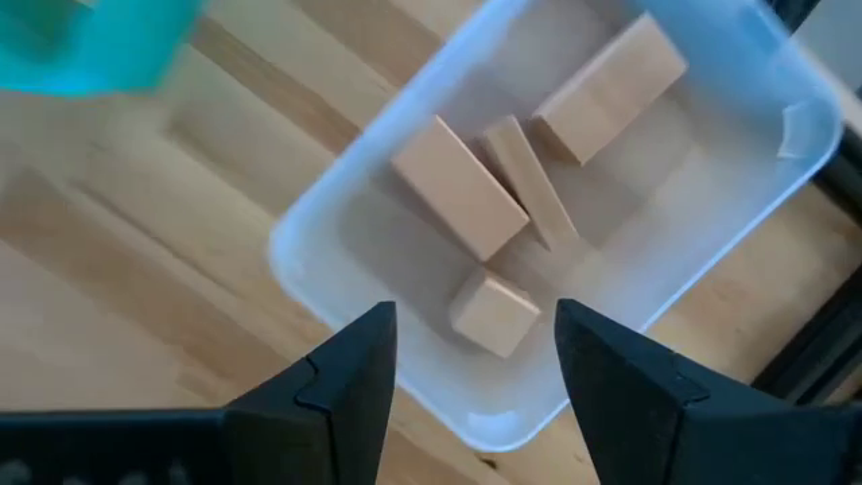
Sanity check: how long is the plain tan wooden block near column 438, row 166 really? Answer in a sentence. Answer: Lengthwise, the plain tan wooden block near column 438, row 166 comes in at around 2.4 in.
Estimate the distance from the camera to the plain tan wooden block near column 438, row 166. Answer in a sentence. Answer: The z-distance from the camera to the plain tan wooden block near column 438, row 166 is 7.4 in.
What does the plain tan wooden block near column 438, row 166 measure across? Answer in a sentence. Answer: From the image, the width of the plain tan wooden block near column 438, row 166 is estimated at 1.1 in.
